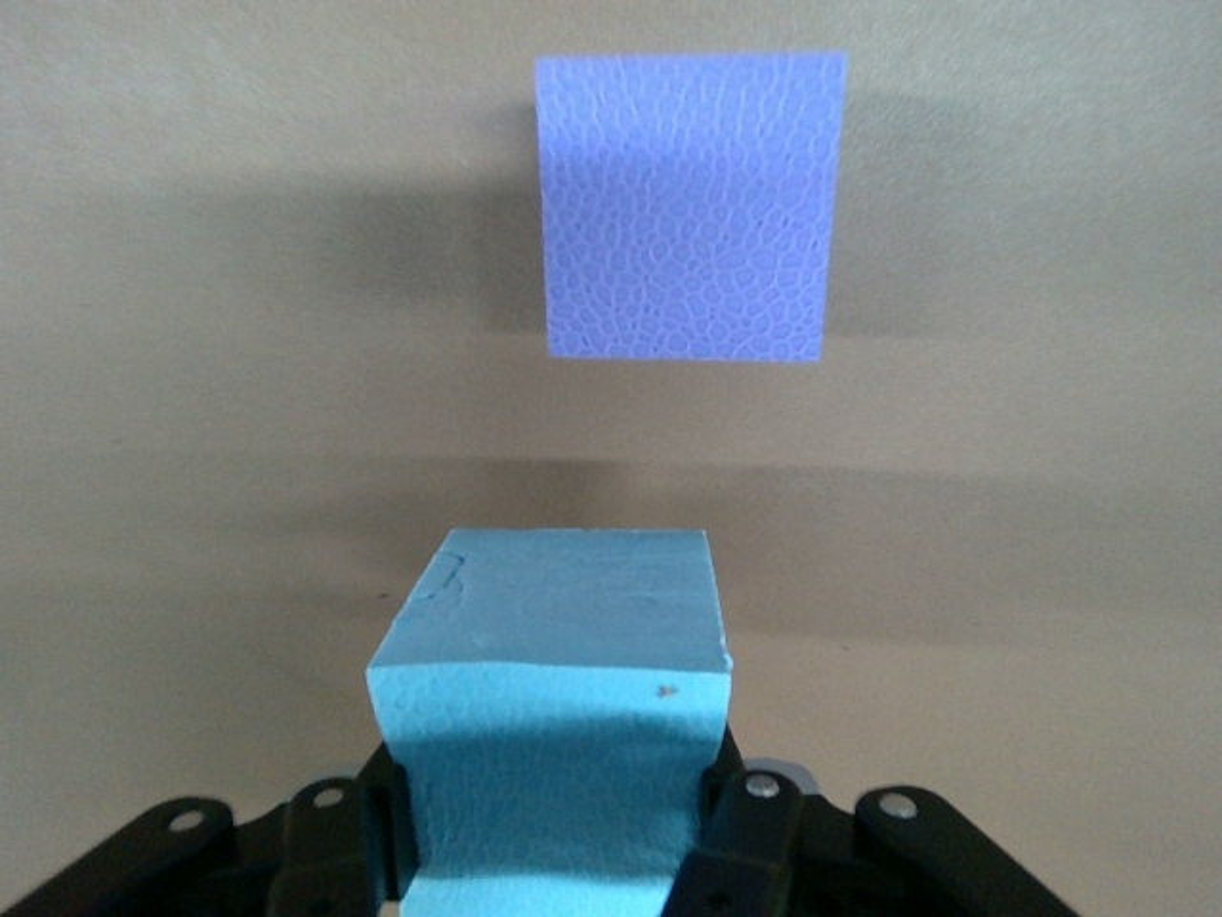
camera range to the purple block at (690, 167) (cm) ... 14.5
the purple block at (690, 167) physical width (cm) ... 5.8
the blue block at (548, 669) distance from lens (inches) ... 5.0
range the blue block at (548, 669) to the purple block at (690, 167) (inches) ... 3.9
